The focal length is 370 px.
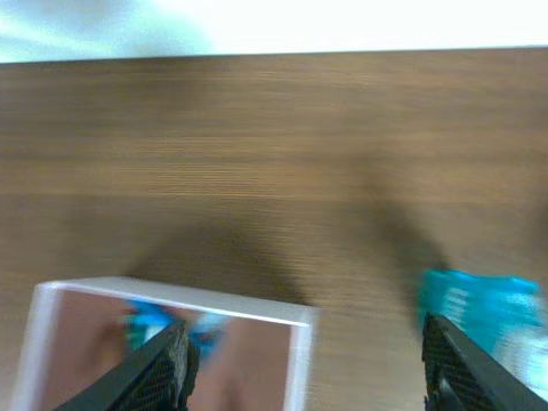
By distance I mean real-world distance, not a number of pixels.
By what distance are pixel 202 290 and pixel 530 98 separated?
1.124 feet

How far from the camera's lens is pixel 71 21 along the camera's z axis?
355mm

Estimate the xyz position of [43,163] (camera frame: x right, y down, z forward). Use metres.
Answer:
(-0.243, -0.044, 0.401)

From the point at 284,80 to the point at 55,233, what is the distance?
0.279 metres

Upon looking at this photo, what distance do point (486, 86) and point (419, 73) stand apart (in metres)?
0.061

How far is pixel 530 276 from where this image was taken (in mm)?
299

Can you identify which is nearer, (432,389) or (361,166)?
(432,389)

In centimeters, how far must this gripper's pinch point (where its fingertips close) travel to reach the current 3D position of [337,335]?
24.5

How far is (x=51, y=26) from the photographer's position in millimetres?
366

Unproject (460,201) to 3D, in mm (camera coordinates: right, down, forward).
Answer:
(165, -4, 318)

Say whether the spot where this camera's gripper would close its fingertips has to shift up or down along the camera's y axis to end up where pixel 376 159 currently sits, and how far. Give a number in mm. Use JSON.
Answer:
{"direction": "up", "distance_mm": 77}

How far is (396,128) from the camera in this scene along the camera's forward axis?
0.339m

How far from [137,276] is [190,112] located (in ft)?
0.560

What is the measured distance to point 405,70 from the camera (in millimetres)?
346

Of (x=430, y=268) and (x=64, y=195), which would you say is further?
(x=64, y=195)

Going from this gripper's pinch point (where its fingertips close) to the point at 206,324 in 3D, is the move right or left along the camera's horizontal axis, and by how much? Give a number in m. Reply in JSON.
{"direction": "left", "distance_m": 0.064}

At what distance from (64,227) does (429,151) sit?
366 mm

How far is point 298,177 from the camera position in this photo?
0.349 m

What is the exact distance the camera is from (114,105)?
39.7cm

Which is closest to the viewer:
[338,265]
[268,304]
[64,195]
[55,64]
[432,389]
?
[432,389]

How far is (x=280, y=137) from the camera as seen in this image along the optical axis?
358mm

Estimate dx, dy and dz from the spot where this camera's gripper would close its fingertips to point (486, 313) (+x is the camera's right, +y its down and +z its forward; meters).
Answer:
(0.115, 0.026, 0.107)

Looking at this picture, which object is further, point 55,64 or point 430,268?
point 55,64

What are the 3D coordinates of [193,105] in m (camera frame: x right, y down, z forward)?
(-0.081, -0.102, 0.380)

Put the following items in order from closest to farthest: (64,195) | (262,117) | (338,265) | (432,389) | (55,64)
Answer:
(432,389) → (338,265) → (262,117) → (64,195) → (55,64)

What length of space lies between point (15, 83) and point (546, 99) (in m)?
0.547

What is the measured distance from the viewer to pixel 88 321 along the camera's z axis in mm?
326
